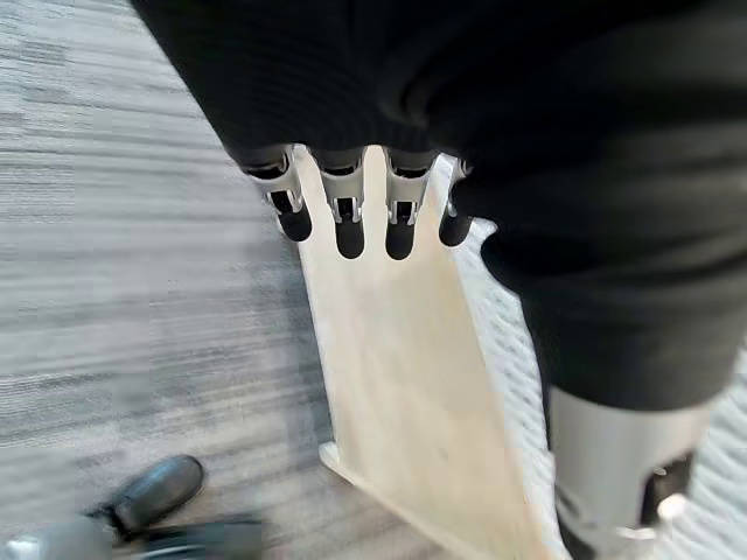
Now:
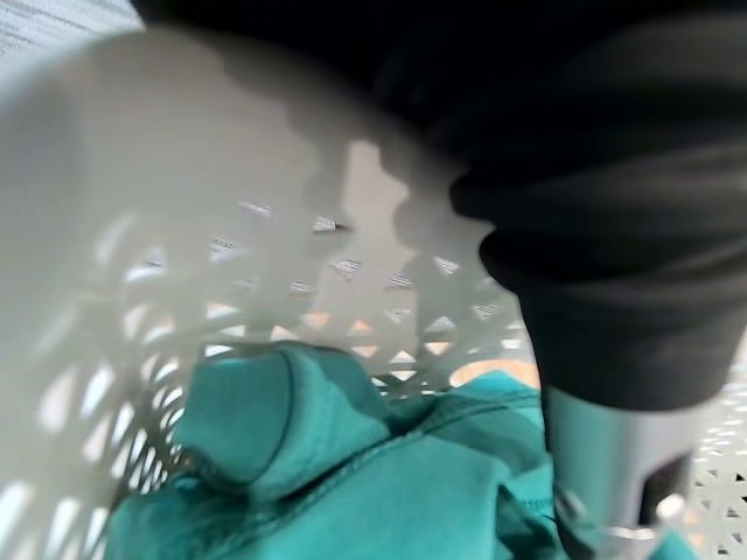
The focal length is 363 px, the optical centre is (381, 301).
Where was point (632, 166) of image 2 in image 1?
on the gripper
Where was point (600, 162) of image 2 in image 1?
on the gripper
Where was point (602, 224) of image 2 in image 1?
on the gripper
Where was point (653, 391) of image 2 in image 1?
on the gripper
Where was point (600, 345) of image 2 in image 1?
on the gripper
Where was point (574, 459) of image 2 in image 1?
on the gripper
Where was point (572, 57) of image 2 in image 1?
on the gripper
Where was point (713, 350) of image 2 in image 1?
on the gripper
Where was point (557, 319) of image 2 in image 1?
on the gripper
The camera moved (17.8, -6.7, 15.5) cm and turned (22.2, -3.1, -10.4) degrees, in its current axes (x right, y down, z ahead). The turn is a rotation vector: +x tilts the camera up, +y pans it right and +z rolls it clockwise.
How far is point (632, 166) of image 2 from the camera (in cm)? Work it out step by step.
In image 1: it moves with the camera, so can't triangulate
Depth by eye ~ 4.3 cm
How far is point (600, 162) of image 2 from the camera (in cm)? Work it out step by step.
In image 1: it moves with the camera, so can't triangulate
Depth by eye ~ 4.4 cm
